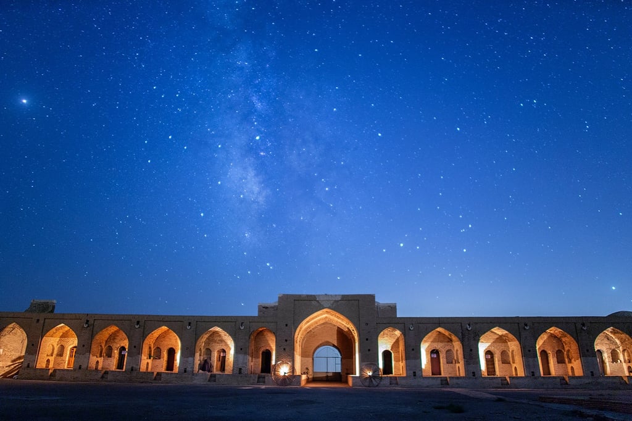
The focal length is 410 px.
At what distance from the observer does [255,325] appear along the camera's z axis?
33000mm

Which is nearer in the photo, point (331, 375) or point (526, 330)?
point (526, 330)

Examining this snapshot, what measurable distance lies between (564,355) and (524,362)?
713 centimetres

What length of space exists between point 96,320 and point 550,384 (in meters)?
33.8

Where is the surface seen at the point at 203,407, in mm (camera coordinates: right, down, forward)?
(-3365, 5923, 12336)

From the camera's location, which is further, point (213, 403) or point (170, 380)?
point (170, 380)

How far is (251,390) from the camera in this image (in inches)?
875

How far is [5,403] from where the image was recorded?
11.8m

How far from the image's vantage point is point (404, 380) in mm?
29000

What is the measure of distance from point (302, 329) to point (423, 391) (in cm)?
1371

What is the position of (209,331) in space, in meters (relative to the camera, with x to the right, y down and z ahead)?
(-8.81, 9.99, 34.00)

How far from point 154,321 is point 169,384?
6.70 meters

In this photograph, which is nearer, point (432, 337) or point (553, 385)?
point (553, 385)

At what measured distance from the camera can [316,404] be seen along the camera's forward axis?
1425cm

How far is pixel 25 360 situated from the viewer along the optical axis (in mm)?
32031

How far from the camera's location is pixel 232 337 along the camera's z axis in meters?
32.9

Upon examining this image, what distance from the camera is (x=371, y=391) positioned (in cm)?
2367

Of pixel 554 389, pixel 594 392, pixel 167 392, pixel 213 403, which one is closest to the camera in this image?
pixel 213 403

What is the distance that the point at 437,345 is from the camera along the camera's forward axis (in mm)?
35938

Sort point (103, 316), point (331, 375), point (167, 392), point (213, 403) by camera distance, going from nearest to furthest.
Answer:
point (213, 403) < point (167, 392) < point (103, 316) < point (331, 375)

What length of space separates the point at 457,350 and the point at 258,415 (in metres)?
27.1

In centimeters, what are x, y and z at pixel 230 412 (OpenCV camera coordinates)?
(-231, 547, 1111)

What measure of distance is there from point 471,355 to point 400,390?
9.27 metres
